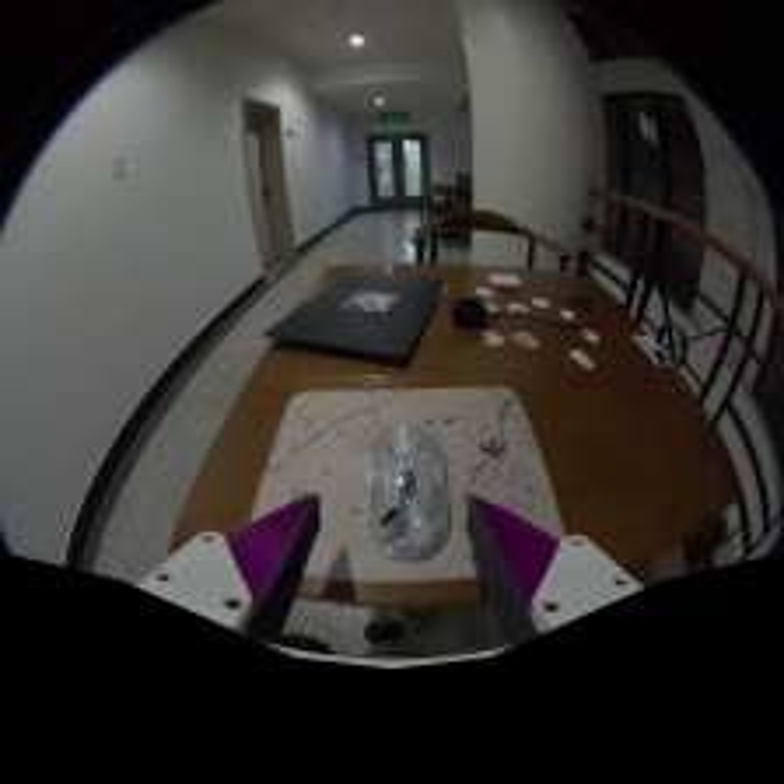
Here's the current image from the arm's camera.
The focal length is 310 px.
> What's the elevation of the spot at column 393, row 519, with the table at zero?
2.0 centimeters
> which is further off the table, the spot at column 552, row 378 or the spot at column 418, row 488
The spot at column 418, row 488
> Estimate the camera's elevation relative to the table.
23.3 centimeters
